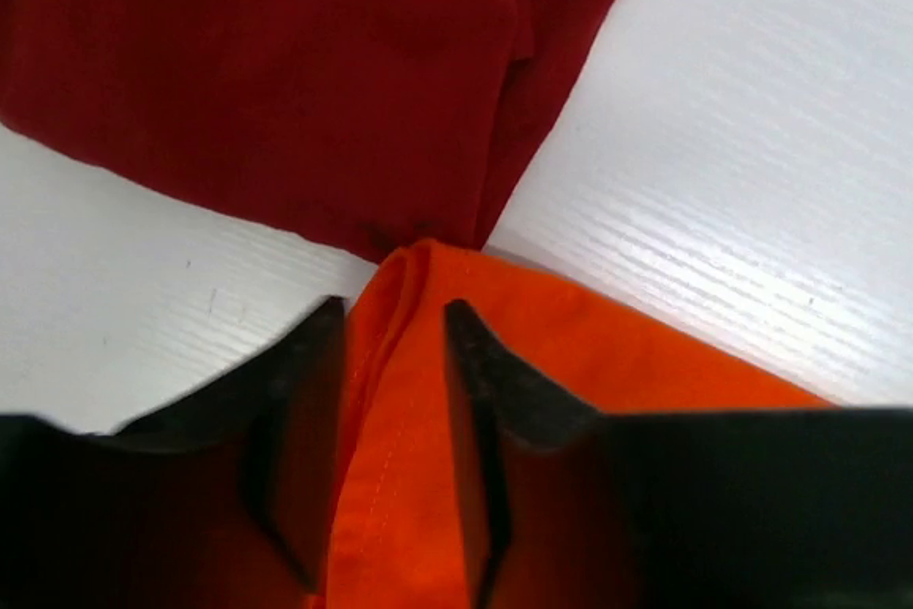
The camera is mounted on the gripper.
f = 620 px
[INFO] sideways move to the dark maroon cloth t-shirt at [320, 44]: Left 2.0 cm.
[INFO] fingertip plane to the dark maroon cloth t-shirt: 6.5 cm.
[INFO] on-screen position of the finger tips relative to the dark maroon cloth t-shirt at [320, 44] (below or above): Below.
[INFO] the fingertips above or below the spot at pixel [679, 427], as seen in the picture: Above.
